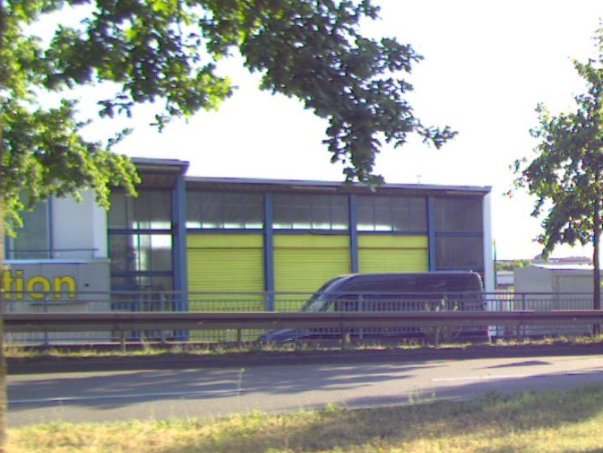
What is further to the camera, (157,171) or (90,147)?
(157,171)

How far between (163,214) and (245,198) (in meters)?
2.77

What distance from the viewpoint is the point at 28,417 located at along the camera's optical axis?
8.68m

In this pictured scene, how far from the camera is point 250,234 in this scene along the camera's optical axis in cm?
3254

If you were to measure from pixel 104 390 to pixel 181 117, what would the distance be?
4.54 m

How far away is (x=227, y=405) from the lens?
414 inches

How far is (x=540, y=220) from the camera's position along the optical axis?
827 inches

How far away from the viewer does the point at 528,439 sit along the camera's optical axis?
24.2ft

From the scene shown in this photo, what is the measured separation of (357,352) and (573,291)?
30.1 ft

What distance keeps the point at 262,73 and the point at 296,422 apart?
10.4ft

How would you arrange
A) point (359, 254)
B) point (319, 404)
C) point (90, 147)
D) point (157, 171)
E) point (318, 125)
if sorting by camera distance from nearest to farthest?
point (318, 125) → point (319, 404) → point (90, 147) → point (157, 171) → point (359, 254)

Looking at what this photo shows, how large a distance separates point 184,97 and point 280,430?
2.87 metres

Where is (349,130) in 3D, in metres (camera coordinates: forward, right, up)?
(6.37, 0.35, 0.65)

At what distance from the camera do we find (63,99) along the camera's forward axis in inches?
645

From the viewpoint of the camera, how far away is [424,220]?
3416 centimetres

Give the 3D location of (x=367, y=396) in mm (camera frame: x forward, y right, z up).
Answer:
(11123, 824, -2038)

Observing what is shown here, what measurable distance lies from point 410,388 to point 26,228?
66.2 feet

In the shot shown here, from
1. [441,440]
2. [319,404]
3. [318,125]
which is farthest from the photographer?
[319,404]

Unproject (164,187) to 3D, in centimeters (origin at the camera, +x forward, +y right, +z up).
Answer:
(3187, -441, 122)

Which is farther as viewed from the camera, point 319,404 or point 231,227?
point 231,227

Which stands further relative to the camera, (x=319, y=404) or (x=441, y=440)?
(x=319, y=404)

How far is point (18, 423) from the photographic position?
8319 millimetres

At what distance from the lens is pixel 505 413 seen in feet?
28.8
